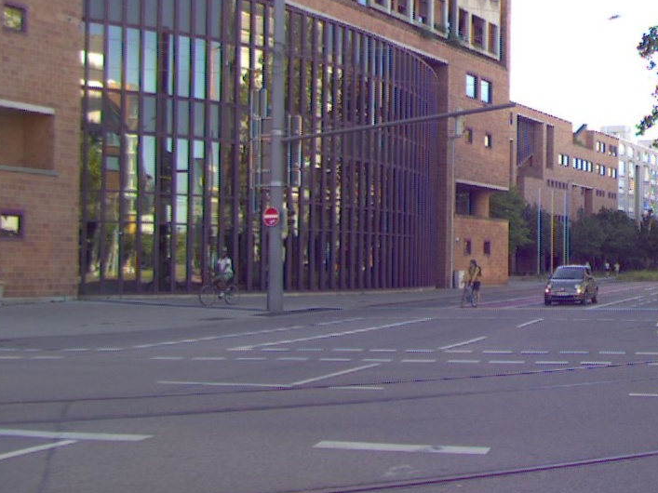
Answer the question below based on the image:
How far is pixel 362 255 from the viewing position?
43387 millimetres

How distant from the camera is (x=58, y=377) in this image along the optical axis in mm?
10812

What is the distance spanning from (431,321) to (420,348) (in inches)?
260

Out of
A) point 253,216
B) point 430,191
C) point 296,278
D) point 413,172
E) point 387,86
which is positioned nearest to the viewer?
point 253,216

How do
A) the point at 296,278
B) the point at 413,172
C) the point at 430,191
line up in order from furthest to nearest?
the point at 430,191
the point at 413,172
the point at 296,278

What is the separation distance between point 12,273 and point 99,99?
22.6 feet

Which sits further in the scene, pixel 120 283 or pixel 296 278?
pixel 296 278

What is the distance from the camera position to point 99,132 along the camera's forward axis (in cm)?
3635

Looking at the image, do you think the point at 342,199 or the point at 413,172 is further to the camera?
the point at 413,172

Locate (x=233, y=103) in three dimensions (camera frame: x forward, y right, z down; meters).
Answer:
(38.48, -3.57, -5.46)

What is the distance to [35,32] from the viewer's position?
34.4m

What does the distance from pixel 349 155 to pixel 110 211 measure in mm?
10744

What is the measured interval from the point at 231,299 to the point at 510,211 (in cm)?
4638

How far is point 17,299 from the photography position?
1184 inches

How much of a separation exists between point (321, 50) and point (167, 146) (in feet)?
27.6

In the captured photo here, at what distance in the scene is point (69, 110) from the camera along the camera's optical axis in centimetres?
3542

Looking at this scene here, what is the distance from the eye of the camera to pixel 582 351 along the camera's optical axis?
1337 centimetres

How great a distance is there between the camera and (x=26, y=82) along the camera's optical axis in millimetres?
34196

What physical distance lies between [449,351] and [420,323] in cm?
640

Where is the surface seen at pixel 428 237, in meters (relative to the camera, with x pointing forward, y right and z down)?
(51.22, 5.57, -0.45)

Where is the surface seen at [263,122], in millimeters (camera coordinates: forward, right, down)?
(32623, -2048, -4060)

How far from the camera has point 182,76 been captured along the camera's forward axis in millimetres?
37750
